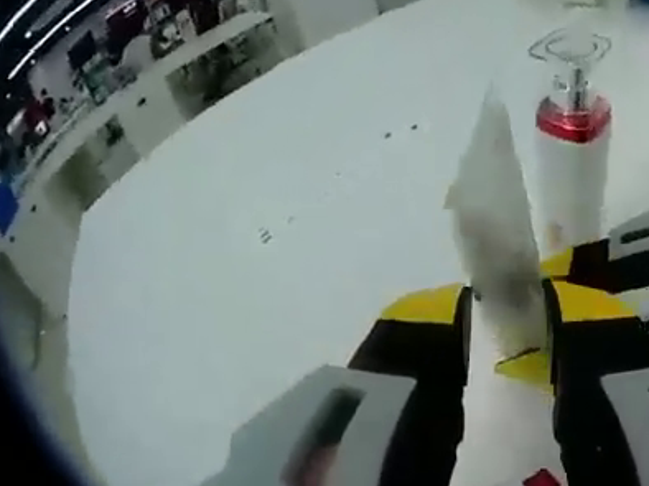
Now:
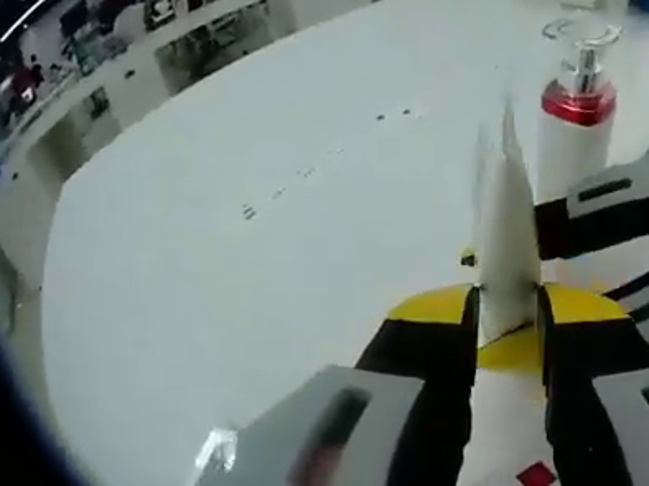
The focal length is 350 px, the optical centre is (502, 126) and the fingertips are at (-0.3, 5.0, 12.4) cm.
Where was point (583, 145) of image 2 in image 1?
[580, 162]
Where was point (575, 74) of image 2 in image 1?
[567, 92]
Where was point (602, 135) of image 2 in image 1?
[598, 152]
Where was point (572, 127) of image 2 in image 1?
[567, 145]
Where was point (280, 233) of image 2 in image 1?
[295, 255]
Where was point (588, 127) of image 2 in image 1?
[583, 144]
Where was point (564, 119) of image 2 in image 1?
[559, 137]
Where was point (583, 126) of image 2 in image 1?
[578, 143]
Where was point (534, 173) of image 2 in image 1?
[533, 188]
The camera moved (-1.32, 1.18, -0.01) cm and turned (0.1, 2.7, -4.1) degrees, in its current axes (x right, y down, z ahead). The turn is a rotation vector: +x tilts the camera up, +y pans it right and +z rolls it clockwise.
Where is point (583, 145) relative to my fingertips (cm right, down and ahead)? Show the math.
Match in image 1: (580, 162)
Lens distortion: small
With the camera's turn undone = (580, 162) rotated by (-0.1, -2.7, 4.1) degrees = (560, 167)
Parallax in x = 560 - 583 = -23 px
Pixels from centre = 560 - 502 = 58 px
Depth = (focal length × move right - pixels from centre × move ahead) / parallax = (350 × (-1.32) - 58 × (-0.01)) / (-23) = (-462 - (-0.58)) / (-23) = -461.42 / (-23) = 20.1 cm
Right of the camera ≈ 4.8 cm
Down from the camera ≈ 1.1 cm
Offset = (right, down, depth) - fingertips = (4.8, 1.1, 20.1) - (-0.3, 5.0, 12.4) = (5.1, -3.9, 7.7) cm
Would closing now pinch that exact spot? no
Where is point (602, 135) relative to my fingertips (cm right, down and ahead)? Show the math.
Match in image 1: (598, 152)
Lens distortion: small
With the camera's turn undone = (598, 152) rotated by (-0.1, -2.7, 4.1) degrees = (578, 158)
Parallax in x = 578 - 602 = -24 px
Pixels from centre = 578 - 502 = 76 px
Depth = (focal length × move right - pixels from centre × move ahead) / parallax = (350 × (-1.32) - 76 × (-0.01)) / (-24) = (-462 - (-0.76)) / (-24) = -461.24 / (-24) = 19.2 cm
Right of the camera = (x - centre x) × depth / focal length = (602 - 502) × 19.2 / 350 = 5.5 cm
Down from the camera = (y - centre y) × depth / focal length = (135 - 126) × 19.2 / 350 = 0.5 cm
Offset = (right, down, depth) - fingertips = (5.5, 0.5, 19.2) - (-0.3, 5.0, 12.4) = (5.8, -4.5, 6.8) cm
Would closing now pinch that exact spot? no
